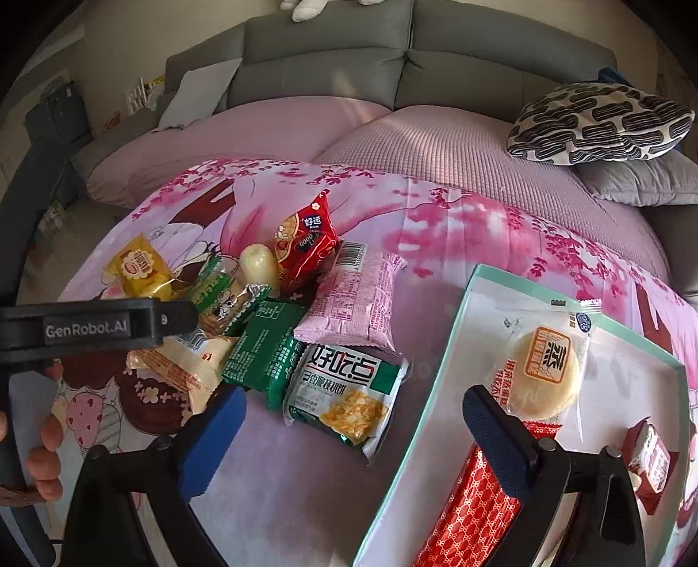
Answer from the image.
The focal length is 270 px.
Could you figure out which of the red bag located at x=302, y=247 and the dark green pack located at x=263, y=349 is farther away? The red bag.
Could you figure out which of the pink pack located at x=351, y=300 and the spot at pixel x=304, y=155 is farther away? The spot at pixel x=304, y=155.
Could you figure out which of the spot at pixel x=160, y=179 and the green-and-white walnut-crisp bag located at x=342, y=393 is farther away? The spot at pixel x=160, y=179.
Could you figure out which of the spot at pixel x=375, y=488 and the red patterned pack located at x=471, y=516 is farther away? The spot at pixel x=375, y=488.
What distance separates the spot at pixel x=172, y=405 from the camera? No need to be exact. 16 cm.
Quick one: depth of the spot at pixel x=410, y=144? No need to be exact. 41 cm.
